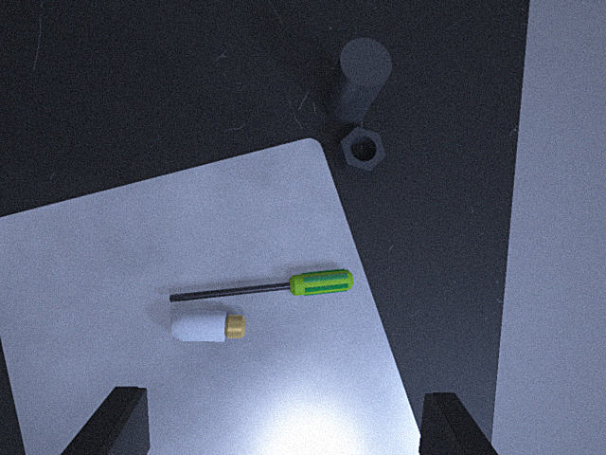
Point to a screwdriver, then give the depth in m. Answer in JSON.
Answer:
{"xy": [294, 284], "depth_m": 0.286}

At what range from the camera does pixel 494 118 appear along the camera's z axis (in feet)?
1.15

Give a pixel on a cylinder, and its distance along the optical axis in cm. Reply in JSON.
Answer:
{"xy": [356, 81], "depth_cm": 27.0}

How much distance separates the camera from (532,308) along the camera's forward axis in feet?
3.53

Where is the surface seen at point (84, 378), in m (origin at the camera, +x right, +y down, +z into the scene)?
(-0.148, 0.102, 0.271)

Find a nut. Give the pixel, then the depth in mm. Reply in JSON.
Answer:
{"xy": [365, 141], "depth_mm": 322}

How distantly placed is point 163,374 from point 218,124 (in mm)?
190

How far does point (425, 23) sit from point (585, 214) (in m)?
1.06

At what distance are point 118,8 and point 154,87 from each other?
7.4 centimetres

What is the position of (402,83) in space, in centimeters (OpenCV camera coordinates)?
(8.6, -12.4, 34.5)

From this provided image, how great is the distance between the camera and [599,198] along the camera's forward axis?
116.4 centimetres

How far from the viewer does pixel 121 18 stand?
0.32 m

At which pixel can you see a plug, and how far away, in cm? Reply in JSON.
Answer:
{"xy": [207, 326], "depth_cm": 26.8}

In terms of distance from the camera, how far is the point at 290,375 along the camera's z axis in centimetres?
28.9

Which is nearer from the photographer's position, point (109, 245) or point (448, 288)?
point (109, 245)

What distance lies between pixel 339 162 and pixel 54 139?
0.22 m

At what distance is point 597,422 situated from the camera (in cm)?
104.4

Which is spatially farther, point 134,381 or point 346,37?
point 346,37

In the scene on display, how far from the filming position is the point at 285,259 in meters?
0.30

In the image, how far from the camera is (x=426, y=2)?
0.36 metres

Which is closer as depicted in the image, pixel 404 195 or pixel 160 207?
pixel 160 207
